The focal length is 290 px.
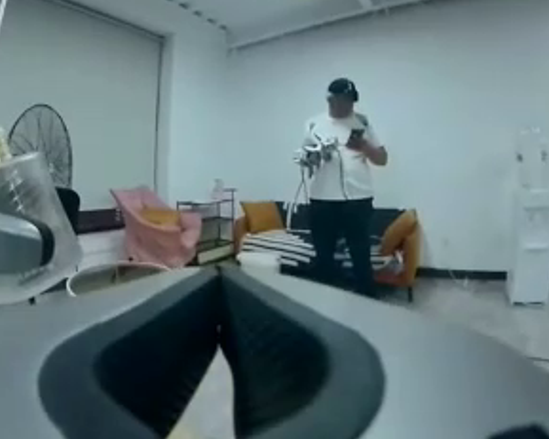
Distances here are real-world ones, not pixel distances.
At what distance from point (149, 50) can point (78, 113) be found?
112.8cm

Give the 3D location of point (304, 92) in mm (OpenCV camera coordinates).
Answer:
(387, -1429, 3067)

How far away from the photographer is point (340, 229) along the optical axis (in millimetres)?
1990

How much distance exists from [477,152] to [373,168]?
3.331ft

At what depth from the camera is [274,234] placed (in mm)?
3055

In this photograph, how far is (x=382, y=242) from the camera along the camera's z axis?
244.3 centimetres

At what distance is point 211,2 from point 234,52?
897mm

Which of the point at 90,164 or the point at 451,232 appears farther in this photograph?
the point at 451,232

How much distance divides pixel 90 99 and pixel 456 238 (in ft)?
12.227

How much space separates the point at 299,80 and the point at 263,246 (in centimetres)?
190.4

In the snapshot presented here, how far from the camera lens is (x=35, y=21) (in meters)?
1.491

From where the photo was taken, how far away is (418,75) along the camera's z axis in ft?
8.226

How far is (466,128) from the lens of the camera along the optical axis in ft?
7.951

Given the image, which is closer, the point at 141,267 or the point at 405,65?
the point at 141,267

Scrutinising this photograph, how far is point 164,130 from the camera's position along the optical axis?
2828mm

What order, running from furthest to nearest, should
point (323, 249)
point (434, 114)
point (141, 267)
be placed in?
point (434, 114), point (323, 249), point (141, 267)

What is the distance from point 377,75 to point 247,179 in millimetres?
1950

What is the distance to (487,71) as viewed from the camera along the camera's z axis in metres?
2.206

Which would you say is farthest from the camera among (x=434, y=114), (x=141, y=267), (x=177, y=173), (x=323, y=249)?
(x=177, y=173)

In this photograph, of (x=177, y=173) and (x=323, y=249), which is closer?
(x=323, y=249)

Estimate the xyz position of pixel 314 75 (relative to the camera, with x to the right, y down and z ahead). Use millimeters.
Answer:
(503, -1602, 2975)

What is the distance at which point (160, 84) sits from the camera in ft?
9.014

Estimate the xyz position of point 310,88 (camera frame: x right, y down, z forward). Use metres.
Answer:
(0.452, -1.457, 3.029)
